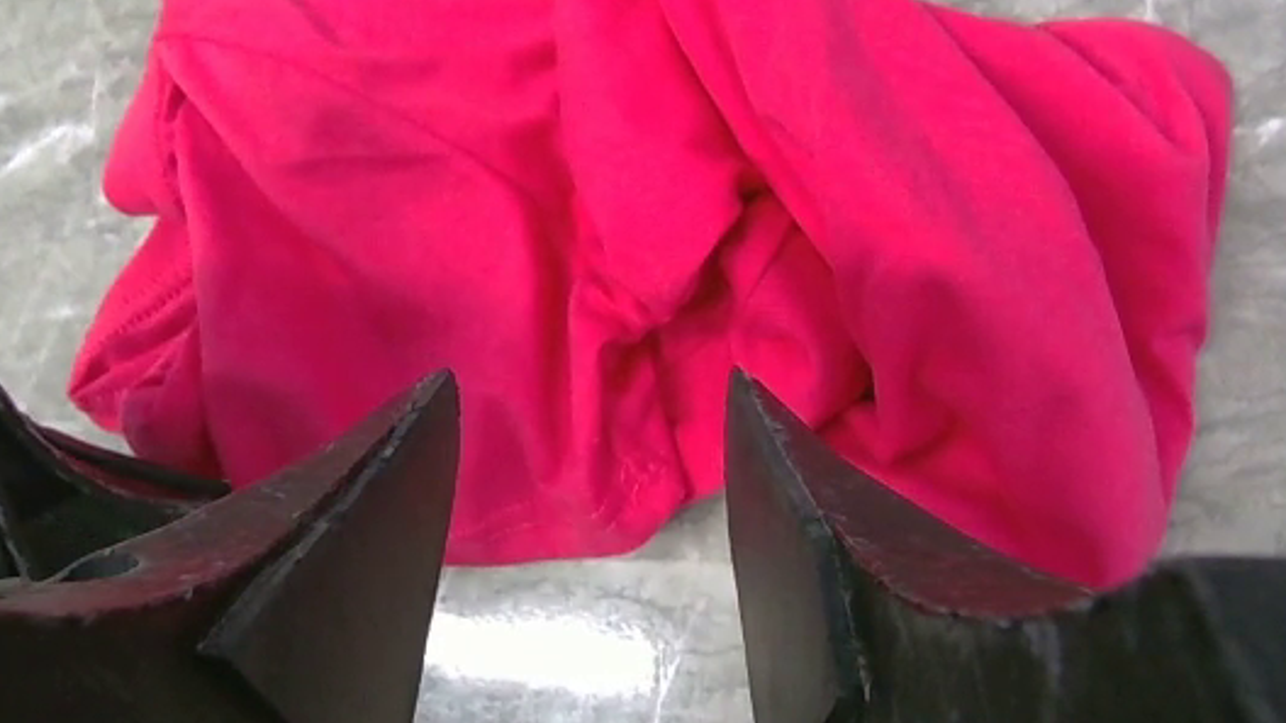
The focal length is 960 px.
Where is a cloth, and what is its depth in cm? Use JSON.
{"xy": [685, 161], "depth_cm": 25.4}
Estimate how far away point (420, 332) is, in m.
0.281
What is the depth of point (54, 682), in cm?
4.9
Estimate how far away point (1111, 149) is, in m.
0.240
